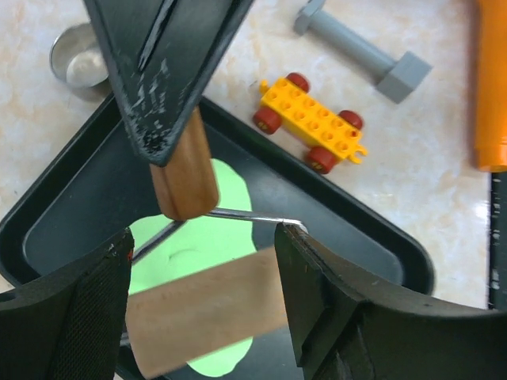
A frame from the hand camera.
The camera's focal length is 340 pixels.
Would the gripper's fingertips need to travel 0.51 m or less in a straight line to reach the black tray at (89, 195)?
Yes.

Is the rolling pin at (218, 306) inside the sphere of radius 0.02 m centered on the gripper fingertips?
No.

